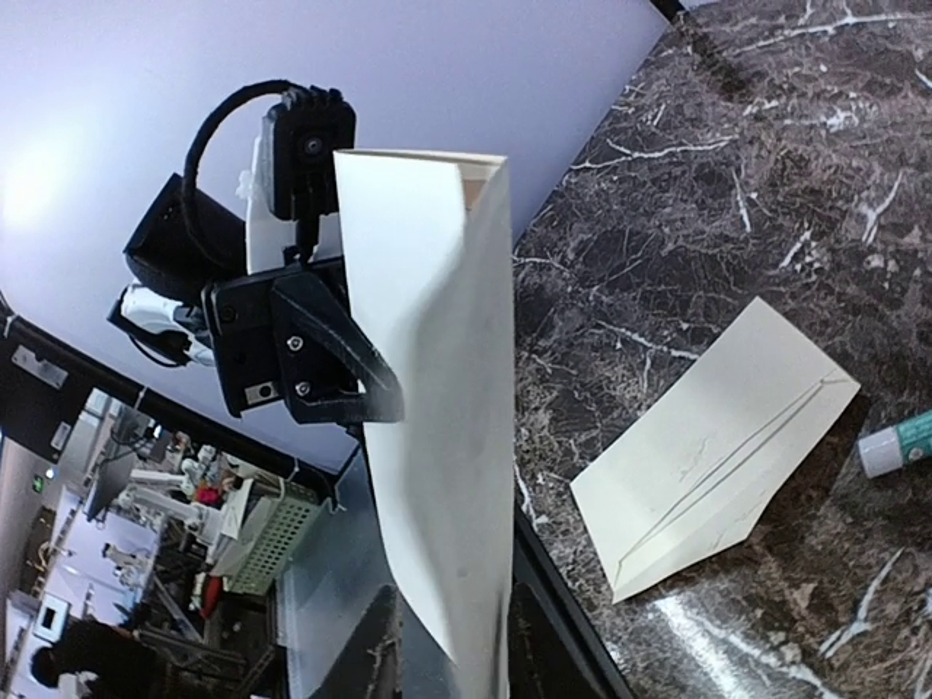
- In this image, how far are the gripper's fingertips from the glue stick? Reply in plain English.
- 9.9 inches.
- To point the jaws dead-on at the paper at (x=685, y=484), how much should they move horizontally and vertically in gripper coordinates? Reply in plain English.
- Move the gripper 6.3 inches right and 5.2 inches down.
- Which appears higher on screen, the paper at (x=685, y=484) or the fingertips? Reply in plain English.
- In the camera image, the paper at (x=685, y=484) appears higher than the fingertips.
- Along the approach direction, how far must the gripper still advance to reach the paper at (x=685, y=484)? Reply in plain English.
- The paper at (x=685, y=484) is 7.2 inches ahead.
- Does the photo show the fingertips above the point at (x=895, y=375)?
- No.
